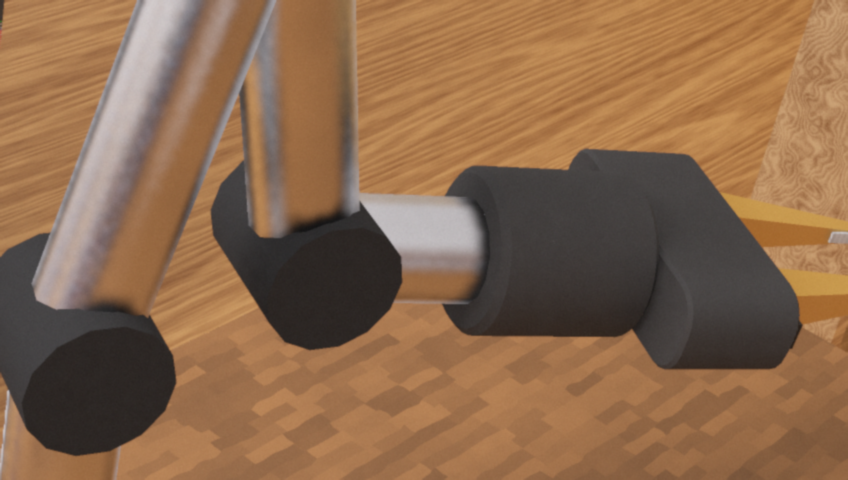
Out of the point at (361,28) and the point at (374,372), which is closer in?

the point at (374,372)

From the camera's viewpoint, is the point at (708,143) closer in than the point at (691,352)?

no

Can you tell how far the point at (657,307) is from the camera? Roughly is fine.

approx. 0.8 m

What's the camera depth reading for the point at (636,2)? Roughly is fine.

approx. 3.5 m

How long would a straight line from the point at (691,352) to the point at (636,2) be? Roughly is fine.

approx. 2.7 m

depth of the point at (784,169)
Roughly is fine.

approx. 2.4 m

